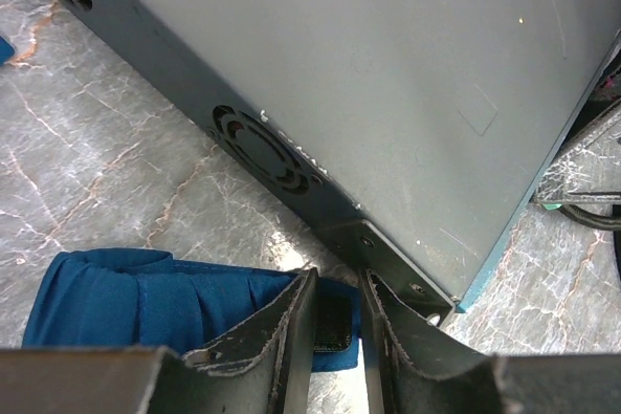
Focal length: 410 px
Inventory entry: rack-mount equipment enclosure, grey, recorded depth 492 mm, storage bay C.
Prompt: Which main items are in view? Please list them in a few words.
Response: Blue cloth, grey metal case, black gripper, marbled surface

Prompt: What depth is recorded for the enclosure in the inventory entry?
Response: The recorded depth of the enclosure is 492 mm.

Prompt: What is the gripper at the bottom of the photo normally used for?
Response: It is normally used for grasping and holding objects.

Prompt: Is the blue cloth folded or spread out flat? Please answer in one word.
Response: Folded

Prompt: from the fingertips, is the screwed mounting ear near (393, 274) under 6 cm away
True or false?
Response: true

